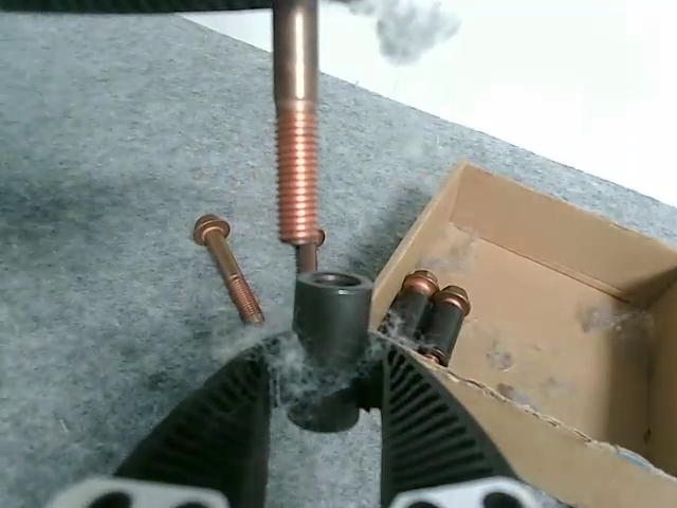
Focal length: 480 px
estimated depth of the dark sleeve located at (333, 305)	4.1 in.
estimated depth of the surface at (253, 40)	20.4 in.
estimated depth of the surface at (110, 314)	9.1 in.
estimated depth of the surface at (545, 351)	10.7 in.
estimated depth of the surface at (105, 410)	7.7 in.
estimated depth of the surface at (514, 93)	17.5 in.
